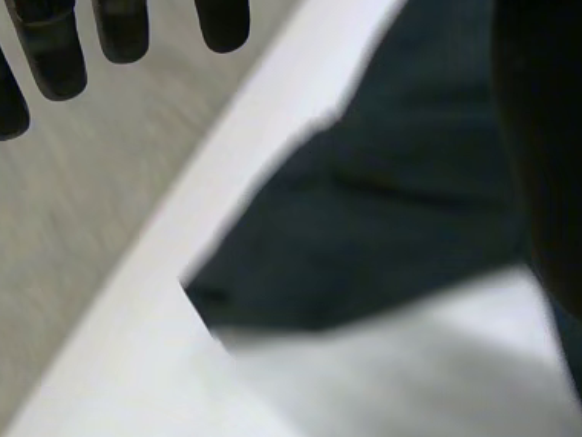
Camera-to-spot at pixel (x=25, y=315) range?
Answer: Approximately 71.3cm.
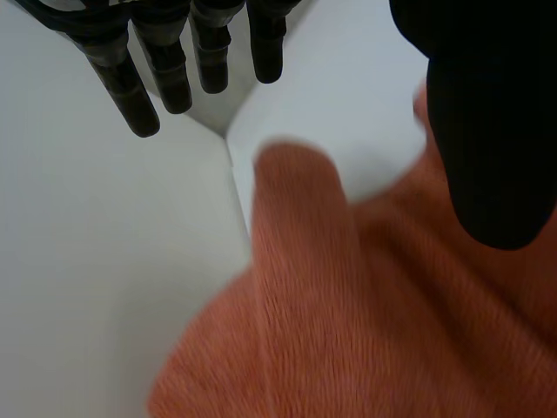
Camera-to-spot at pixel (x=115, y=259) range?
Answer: Approximately 25.9cm.
